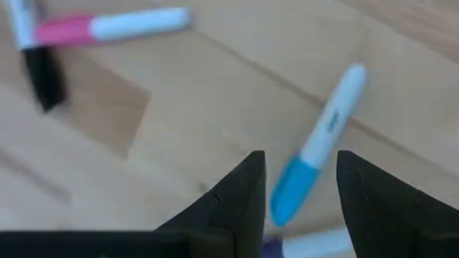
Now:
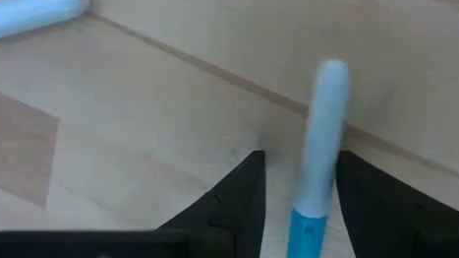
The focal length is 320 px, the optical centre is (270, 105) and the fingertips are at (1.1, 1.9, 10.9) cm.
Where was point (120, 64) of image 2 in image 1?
[202, 61]
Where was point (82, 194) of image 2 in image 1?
[154, 152]
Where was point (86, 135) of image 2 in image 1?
[167, 108]
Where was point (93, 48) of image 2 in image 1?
[187, 49]
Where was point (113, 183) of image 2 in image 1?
[179, 145]
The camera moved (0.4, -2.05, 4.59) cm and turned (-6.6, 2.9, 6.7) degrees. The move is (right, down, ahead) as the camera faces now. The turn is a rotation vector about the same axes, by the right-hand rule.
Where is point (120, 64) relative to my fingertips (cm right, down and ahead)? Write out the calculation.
Same point in image 1: (202, 61)
Lens distortion: small
Without the rotation = (202, 61) rotated by (6.6, -2.9, -6.7) degrees = (176, 32)
Parallax in x = 176 − 120 = 56 px
Pixels from centre = 176 − 270 = -94 px
Depth = (focal length × move right − pixels from centre × move ahead) ÷ parallax = (320 × 0.4 − (-94) × 4.59) ÷ 56 = (128 − (-431.46)) ÷ 56 = 559.46 ÷ 56 = 10.0 cm
Right of the camera = (x − centre x) × depth ÷ focal length = (120 − 270) × 10.0 ÷ 320 = -4.7 cm
Down from the camera = (y − centre y) × depth ÷ focal length = (64 − 105) × 10.0 ÷ 320 = -1.3 cm
From the fingertips = (right, down, depth) − fingertips = (-4.7, -1.3, 10.0) − (1.1, 1.9, 10.9) = (-5.8, -3.2, -0.9) cm
Between the fingers? no
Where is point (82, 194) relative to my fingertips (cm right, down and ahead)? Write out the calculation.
Same point in image 1: (154, 152)
Lens distortion: small
Without the rotation = (154, 152) rotated by (6.6, -2.9, -6.7) degrees = (141, 130)
Parallax in y = 130 − 194 = -64 px
Pixels from centre = 130 − 105 = 25 px
Depth = (focal length × move down − pixels from centre × move ahead) ÷ parallax = (320 × (-2.05) − 25 × 4.59) ÷ (-64) = (-656 − 114.75) ÷ (-64) = -770.75 ÷ (-64) = 12.0 cm
Right of the camera ≈ -7.2 cm
Down from the camera ≈ 3.4 cm
From the fingertips = (right, down, depth) − fingertips = (-7.2, 3.4, 12.0) − (1.1, 1.9, 10.9) = (-8.3, 1.5, 1.1) cm
Between the fingers? no
